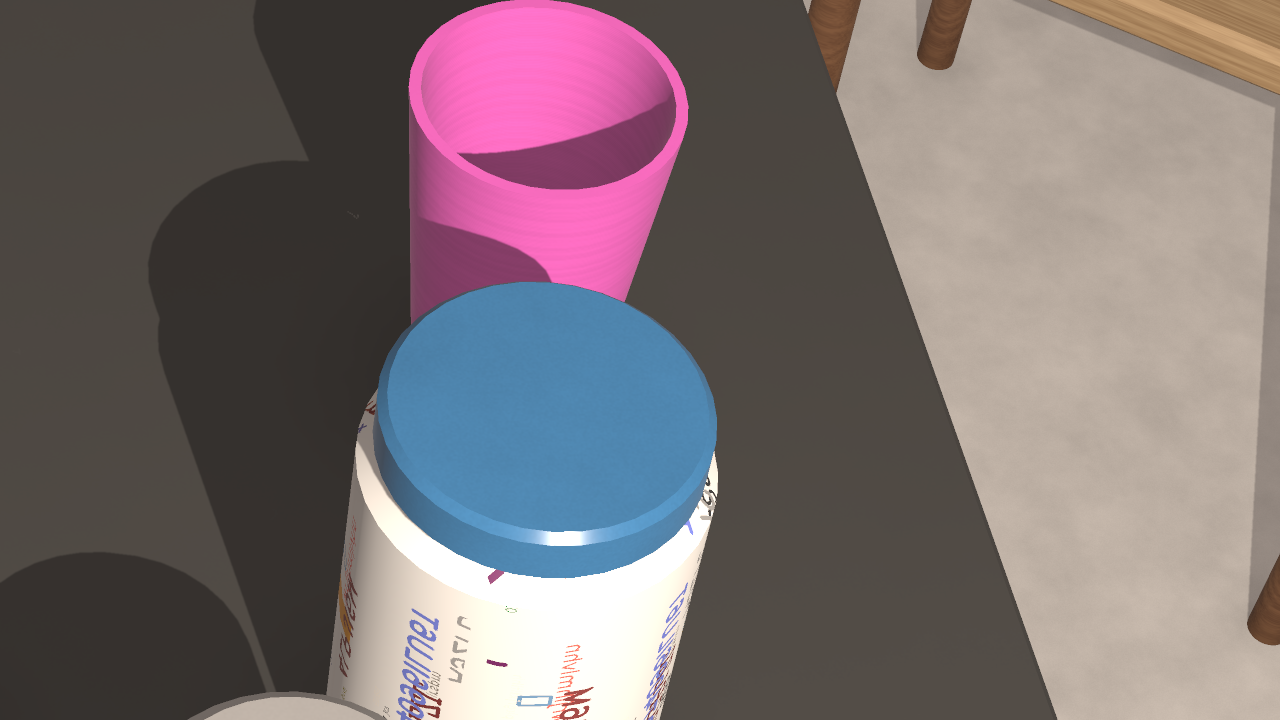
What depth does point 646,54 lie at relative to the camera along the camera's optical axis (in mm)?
789

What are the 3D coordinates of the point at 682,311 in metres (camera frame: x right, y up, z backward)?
(0.012, 0.014, -0.883)

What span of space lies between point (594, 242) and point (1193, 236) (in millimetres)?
1552

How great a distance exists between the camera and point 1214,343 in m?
2.20

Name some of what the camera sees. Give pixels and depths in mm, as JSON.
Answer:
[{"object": "cup", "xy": [537, 130], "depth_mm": 821}]

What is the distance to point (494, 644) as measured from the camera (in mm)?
660

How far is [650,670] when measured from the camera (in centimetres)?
69.0

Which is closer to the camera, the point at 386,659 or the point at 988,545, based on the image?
the point at 386,659

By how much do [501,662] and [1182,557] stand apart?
1458mm

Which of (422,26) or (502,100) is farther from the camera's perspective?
(422,26)

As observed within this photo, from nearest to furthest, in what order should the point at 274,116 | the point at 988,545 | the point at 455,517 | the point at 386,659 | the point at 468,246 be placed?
the point at 455,517
the point at 386,659
the point at 468,246
the point at 988,545
the point at 274,116

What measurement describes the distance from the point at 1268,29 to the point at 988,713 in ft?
3.23

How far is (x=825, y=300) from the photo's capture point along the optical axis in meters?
0.89

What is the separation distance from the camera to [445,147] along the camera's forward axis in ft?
2.48

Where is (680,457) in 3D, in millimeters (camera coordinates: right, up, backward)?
(8, -20, -656)

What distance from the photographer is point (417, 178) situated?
2.547 feet

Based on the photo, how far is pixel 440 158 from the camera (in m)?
0.76

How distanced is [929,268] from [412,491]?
1.58 m
